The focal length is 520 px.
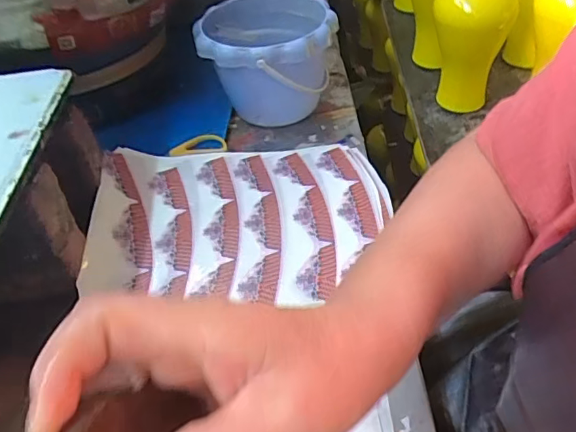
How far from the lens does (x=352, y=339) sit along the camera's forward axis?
200 millimetres

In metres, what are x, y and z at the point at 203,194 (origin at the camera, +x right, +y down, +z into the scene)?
(-0.089, -0.023, 0.556)

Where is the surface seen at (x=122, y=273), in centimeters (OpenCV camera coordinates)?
(-15.0, 5.3, 48.1)

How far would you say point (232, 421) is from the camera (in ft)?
0.577

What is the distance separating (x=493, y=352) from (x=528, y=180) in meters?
0.169

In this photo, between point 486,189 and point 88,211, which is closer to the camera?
point 486,189

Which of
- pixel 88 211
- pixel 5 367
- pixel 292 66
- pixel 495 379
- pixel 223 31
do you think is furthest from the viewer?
pixel 223 31

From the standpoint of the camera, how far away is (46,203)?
417 millimetres

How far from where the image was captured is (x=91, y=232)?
48.7cm

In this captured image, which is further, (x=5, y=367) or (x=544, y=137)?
(x=5, y=367)

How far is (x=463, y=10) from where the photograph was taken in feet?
2.144

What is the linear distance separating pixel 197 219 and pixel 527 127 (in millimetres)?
335

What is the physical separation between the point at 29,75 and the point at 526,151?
1.407 ft

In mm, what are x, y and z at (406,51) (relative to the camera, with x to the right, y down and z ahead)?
(206, -285, 888)

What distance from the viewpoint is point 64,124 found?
18.13 inches

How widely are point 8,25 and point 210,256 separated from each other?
0.926ft

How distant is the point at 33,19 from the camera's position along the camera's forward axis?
1.610 ft

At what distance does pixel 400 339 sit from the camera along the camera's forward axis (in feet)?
0.715

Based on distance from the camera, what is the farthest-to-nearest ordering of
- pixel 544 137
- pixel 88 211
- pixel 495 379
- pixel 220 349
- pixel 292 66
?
1. pixel 292 66
2. pixel 88 211
3. pixel 495 379
4. pixel 544 137
5. pixel 220 349

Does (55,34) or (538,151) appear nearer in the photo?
(538,151)

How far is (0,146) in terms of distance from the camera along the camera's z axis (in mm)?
414

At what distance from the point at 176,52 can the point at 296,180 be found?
11.59 inches

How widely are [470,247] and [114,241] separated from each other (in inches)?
13.20
